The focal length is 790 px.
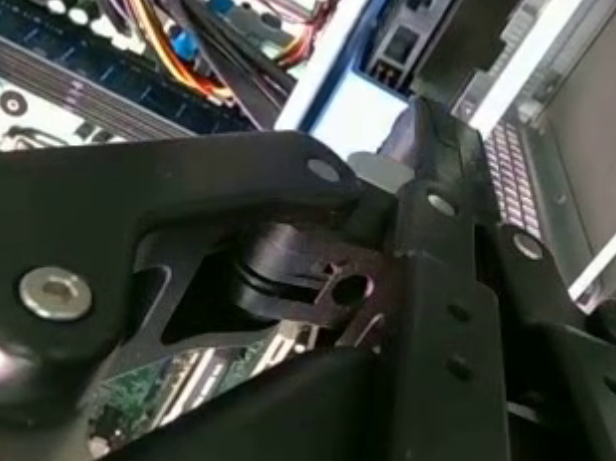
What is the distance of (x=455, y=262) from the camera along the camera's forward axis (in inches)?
4.28

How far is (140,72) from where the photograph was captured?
1.056 feet

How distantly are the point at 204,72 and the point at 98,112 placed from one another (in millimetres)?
67

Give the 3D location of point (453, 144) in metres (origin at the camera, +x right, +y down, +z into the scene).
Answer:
(0.027, -0.016, 0.147)

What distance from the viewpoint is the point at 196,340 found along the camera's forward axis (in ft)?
0.37

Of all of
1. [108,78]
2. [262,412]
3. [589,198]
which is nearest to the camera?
[262,412]

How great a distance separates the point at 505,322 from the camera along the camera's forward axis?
0.375ft

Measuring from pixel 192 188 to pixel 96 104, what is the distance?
0.825ft

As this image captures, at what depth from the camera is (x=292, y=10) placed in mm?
303

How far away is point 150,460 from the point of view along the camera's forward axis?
2.75 inches

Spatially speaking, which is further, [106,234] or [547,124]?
[547,124]

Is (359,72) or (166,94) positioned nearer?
(359,72)

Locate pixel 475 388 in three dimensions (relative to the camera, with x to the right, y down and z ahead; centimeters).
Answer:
(1.8, 1.7, 8.4)

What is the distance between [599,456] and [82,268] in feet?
0.19

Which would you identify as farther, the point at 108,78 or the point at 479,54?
the point at 108,78

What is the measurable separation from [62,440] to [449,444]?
0.04 m

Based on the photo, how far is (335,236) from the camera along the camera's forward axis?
115mm

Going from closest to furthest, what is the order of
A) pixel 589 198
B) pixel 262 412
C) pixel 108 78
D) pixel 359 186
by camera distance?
pixel 262 412 < pixel 359 186 < pixel 589 198 < pixel 108 78

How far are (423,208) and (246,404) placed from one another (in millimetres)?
52

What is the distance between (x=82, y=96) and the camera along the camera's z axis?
334 mm

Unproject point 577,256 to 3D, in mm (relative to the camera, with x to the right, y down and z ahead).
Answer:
(82, 8, 236)

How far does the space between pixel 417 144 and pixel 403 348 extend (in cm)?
6.3

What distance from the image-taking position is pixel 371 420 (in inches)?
3.18
